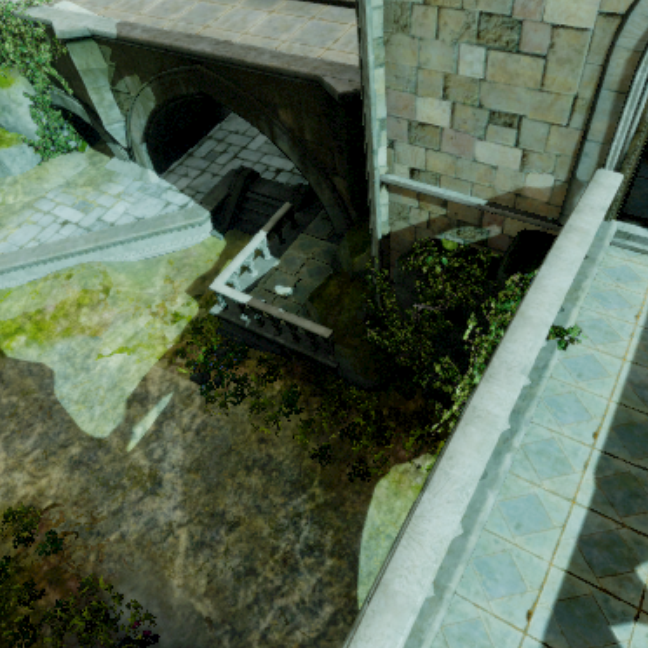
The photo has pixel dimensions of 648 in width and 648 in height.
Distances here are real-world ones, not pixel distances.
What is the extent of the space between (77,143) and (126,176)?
3.12m

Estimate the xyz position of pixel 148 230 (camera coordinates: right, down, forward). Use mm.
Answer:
(-5552, -2940, 17767)

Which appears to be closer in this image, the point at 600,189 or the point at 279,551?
the point at 600,189

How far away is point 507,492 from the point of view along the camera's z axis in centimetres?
617

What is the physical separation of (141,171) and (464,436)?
1759 centimetres

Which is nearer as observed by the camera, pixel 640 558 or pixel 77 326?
pixel 640 558

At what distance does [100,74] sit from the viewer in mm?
16999

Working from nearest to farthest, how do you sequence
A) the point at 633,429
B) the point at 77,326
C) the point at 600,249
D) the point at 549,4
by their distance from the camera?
the point at 633,429
the point at 549,4
the point at 600,249
the point at 77,326

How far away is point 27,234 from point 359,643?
716 inches

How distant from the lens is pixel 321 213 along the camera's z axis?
56.8ft

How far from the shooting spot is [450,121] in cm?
899

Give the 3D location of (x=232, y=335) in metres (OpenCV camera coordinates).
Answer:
(-2.60, 0.34, 15.86)

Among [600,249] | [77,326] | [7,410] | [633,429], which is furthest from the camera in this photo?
[77,326]

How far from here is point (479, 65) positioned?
26.5 feet

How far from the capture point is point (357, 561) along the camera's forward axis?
11.9m

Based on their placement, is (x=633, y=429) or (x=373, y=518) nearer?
(x=633, y=429)

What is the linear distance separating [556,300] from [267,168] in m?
14.8

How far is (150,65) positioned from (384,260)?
9.15 metres

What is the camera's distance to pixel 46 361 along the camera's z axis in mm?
16531

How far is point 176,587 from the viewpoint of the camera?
12.3 metres

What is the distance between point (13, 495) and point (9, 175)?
12.0 meters

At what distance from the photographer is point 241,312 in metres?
14.8

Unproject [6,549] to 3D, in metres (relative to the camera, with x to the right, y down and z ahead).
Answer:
(-7.46, 5.31, 12.99)
